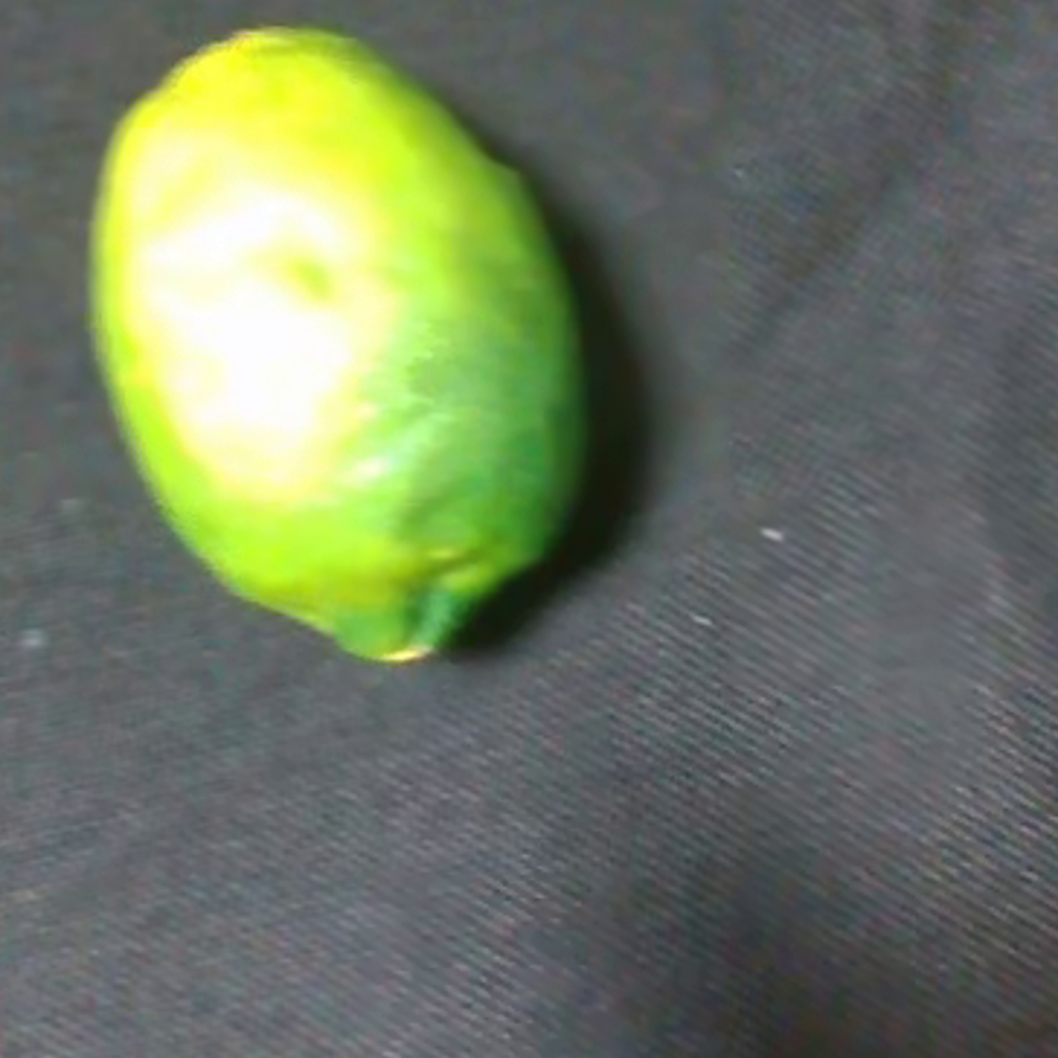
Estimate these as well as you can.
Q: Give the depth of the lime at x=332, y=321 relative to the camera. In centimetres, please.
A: Roughly 21.5 cm.
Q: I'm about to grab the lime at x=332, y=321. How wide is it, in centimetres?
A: Roughly 8.0 cm.
